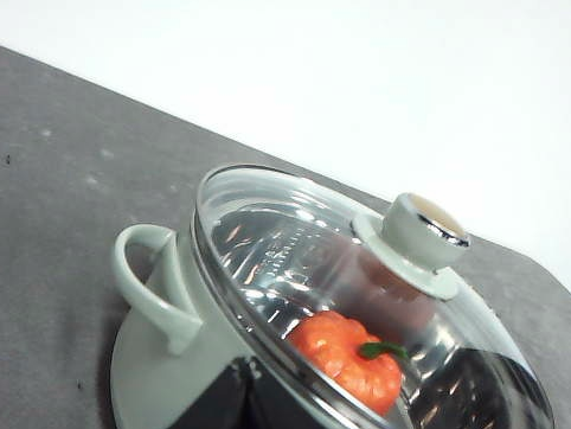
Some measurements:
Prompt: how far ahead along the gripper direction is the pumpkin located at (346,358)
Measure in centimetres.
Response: 16.1

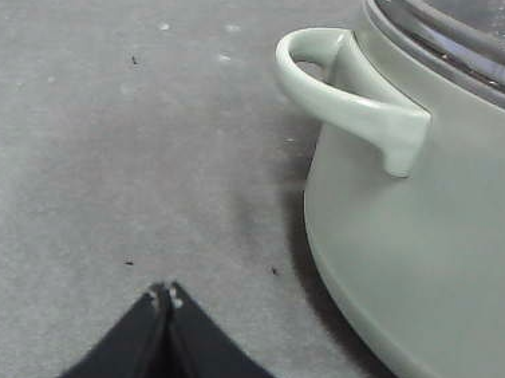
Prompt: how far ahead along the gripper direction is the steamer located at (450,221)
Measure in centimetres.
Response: 5.9

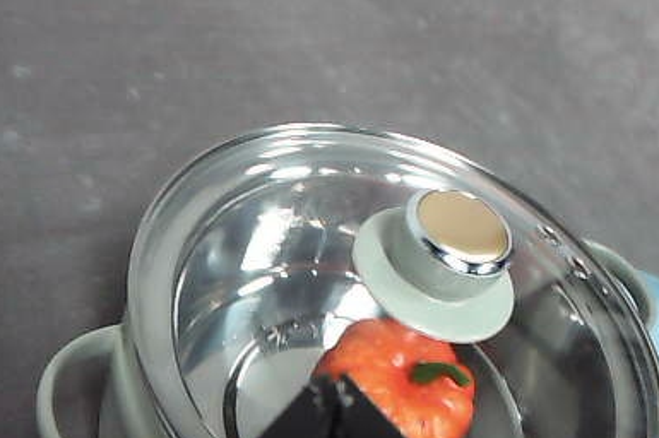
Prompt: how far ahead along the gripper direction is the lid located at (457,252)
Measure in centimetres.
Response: 15.3

